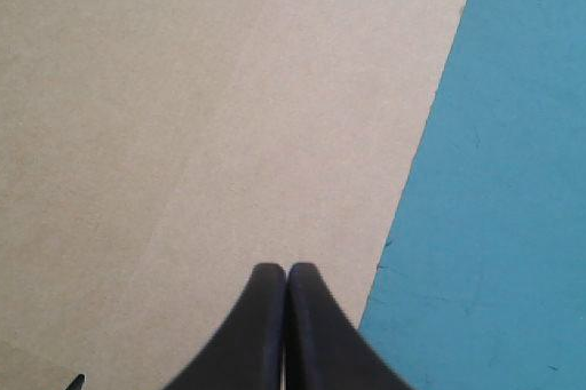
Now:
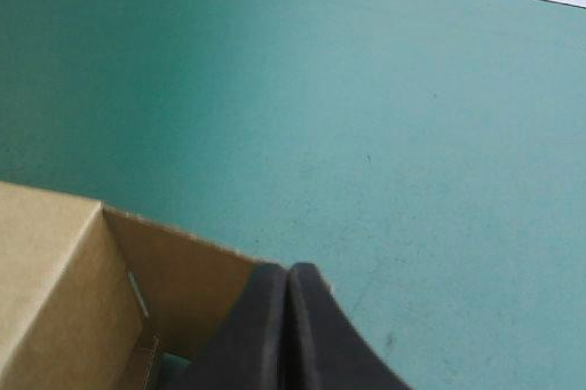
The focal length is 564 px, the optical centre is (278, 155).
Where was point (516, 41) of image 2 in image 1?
out of view
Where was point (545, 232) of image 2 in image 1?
out of view
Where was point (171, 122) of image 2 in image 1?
out of view
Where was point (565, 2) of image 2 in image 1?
out of view
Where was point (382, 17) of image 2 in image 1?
out of view
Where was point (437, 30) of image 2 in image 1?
out of view
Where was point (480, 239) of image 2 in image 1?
out of view
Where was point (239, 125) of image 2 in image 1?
out of view
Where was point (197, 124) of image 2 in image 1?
out of view
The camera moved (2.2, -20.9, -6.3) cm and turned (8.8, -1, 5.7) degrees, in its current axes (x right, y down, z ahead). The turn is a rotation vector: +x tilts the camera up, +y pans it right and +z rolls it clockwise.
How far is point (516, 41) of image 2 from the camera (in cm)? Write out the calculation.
In image 1: out of view, so can't triangulate
Depth ≈ 53.1 cm
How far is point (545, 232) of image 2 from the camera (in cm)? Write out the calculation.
In image 1: out of view, so can't triangulate
Depth ≈ 44.0 cm
